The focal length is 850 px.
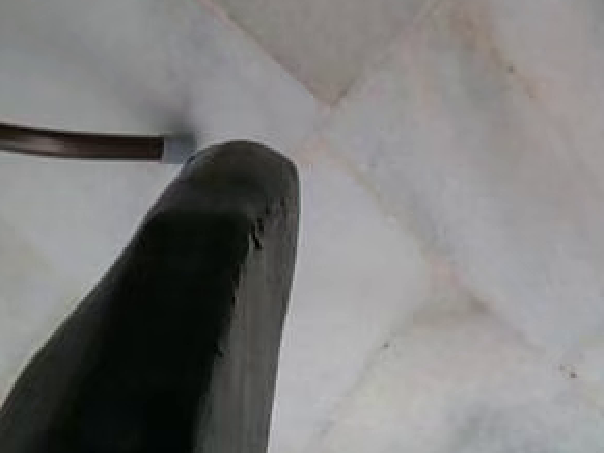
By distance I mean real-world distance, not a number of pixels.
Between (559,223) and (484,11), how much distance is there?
169 millimetres

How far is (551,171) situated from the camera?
2.009 feet

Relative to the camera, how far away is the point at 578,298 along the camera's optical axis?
0.630m

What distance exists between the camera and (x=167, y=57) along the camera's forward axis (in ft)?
2.274

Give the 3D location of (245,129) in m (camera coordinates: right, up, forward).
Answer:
(-0.044, 0.078, 0.685)

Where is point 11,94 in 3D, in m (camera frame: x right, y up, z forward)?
(-0.248, 0.115, 0.757)

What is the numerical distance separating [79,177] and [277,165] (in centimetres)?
67.6

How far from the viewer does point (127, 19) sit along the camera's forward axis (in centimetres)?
69.6

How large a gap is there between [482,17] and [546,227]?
0.166 m

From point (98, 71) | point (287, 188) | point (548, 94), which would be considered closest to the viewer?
point (287, 188)

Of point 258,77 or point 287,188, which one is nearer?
point 287,188

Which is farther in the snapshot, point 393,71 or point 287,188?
point 393,71

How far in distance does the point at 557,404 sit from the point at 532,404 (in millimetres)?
20

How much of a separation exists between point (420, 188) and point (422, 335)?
0.121 metres

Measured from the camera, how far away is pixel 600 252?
615mm

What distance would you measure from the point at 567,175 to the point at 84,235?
0.419 meters

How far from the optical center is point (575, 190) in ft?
2.000

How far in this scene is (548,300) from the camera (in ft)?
2.094

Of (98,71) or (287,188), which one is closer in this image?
(287,188)

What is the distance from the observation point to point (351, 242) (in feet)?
2.236

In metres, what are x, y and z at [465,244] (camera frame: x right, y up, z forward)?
(0.128, -0.014, 0.650)

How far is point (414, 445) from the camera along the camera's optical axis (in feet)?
2.330

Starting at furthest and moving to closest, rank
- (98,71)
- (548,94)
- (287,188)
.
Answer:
(98,71) > (548,94) > (287,188)
